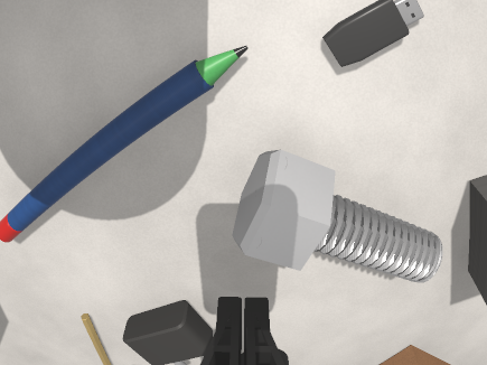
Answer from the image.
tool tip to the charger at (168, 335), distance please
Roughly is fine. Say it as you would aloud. Four centimetres
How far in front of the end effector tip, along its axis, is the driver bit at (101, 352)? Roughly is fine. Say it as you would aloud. One centimetre
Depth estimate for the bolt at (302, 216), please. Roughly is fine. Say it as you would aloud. Ten centimetres
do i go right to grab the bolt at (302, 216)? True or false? True
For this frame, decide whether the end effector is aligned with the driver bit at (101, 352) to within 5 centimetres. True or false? False
